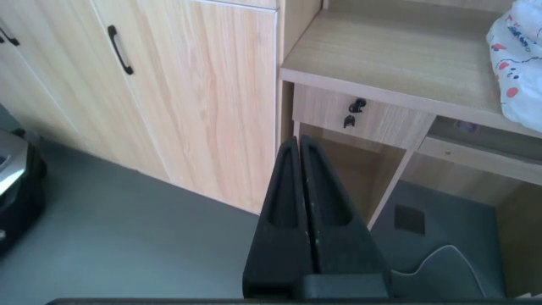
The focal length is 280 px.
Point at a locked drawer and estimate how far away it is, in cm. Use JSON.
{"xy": [392, 125], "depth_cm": 54.0}
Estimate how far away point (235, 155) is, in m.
0.75
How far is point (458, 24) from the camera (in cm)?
64.4
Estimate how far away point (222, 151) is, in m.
0.75
